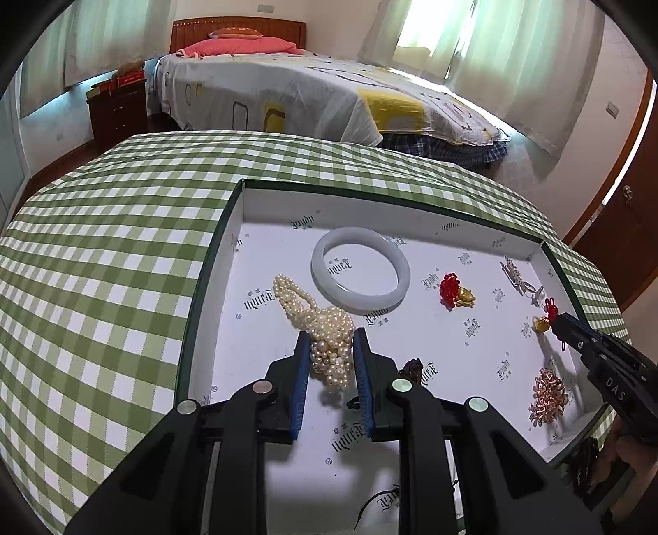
Prompt: Camera-wise, the point at (282, 377) or the point at (272, 334), which is closer? Use a full sentence.
Response: Of the point at (282, 377) and the point at (272, 334), the camera is closer to the point at (282, 377).

Prompt: Camera-wise, the point at (358, 147) or the white printed box seen at (230, 254), which is closer? Use a full sentence.
Response: Of the point at (358, 147) and the white printed box seen at (230, 254), the camera is closer to the white printed box seen at (230, 254).

Prompt: Camera-wise, the point at (443, 166) or the point at (276, 394), which is closer? Use a full sentence.
Response: Of the point at (443, 166) and the point at (276, 394), the camera is closer to the point at (276, 394).

Prompt: Camera-wise, the point at (517, 186) or the point at (430, 120), which is closer? Use a full sentence.
Response: Of the point at (517, 186) and the point at (430, 120), the camera is closer to the point at (430, 120).

